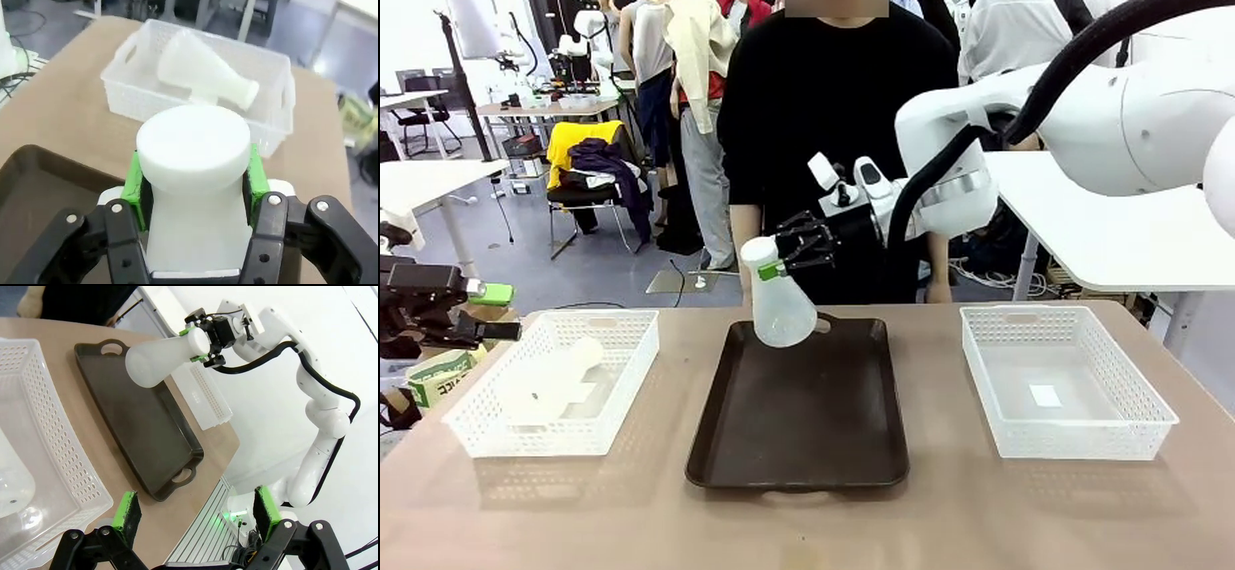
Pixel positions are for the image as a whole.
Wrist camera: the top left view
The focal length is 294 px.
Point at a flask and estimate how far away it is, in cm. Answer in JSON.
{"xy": [204, 78], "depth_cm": 48.5}
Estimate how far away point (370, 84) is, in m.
2.464
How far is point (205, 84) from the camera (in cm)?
49.1
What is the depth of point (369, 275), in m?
0.062
